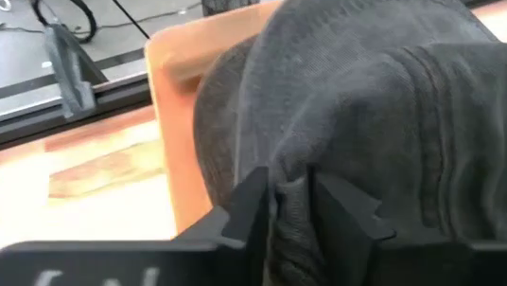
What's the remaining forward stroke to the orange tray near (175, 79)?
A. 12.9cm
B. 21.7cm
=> A. 12.9cm
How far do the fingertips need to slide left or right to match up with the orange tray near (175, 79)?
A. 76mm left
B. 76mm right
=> A. 76mm left
